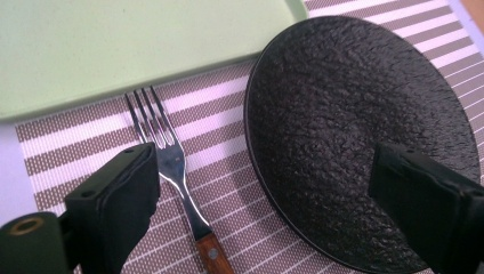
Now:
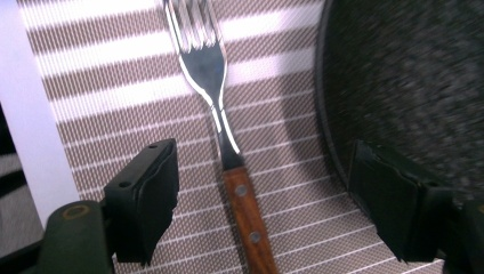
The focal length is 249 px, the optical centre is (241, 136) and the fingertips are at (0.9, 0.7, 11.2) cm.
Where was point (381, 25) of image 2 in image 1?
[287, 112]
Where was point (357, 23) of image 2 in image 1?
[270, 114]
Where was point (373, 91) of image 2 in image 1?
[295, 155]
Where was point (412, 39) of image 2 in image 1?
[309, 116]
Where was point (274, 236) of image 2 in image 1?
out of view
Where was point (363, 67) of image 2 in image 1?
[284, 140]
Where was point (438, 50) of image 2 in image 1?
[329, 121]
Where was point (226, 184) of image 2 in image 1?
[200, 251]
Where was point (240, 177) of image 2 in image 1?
[210, 242]
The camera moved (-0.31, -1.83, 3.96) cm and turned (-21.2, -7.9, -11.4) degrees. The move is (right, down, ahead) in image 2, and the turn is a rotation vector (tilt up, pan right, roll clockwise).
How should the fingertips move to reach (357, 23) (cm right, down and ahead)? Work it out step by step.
In image 1: (270, 114)
Lens distortion: small, but there's too little parallax to triangulate reliably
Depth by eye ≈ 12.3 cm
Right of the camera = (x - centre x) · depth / focal length = (357 - 241) · 12.3 / 249 = 5.7 cm
Down from the camera = (y - centre y) · depth / focal length = (23 - 136) · 12.3 / 249 = -5.6 cm
From the fingertips = (right, down, depth) - fingertips = (5.7, -5.6, 12.3) - (0.9, 0.7, 11.2) = (4.8, -6.3, 1.1) cm
Would the fingertips close on that exact spot? no
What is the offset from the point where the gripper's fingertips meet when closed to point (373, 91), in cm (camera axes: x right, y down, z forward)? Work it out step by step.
In image 1: (295, 155)
Lens distortion: small
With the camera's turn undone = (295, 155) rotated by (21.2, 7.9, 11.4) degrees = (339, 75)
Disparity in x = 339 - 373 = -34 px
Pixels from centre = 339 - 241 = 98 px
Depth = (focal length · move right - pixels from centre · move ahead) / disparity = (249 · (-0.31) - 98 · 3.96) / (-34) = (-77.19 - 388.08) / (-34) = -465.27 / (-34) = 13.7 cm
Right of the camera = (x - centre x) · depth / focal length = (373 - 241) · 13.7 / 249 = 7.3 cm
Down from the camera = (y - centre y) · depth / focal length = (91 - 136) · 13.7 / 249 = -2.5 cm
From the fingertips = (right, down, depth) - fingertips = (7.3, -2.5, 13.7) - (0.9, 0.7, 11.2) = (6.4, -3.2, 2.5) cm
Would the fingertips close on that exact spot? no
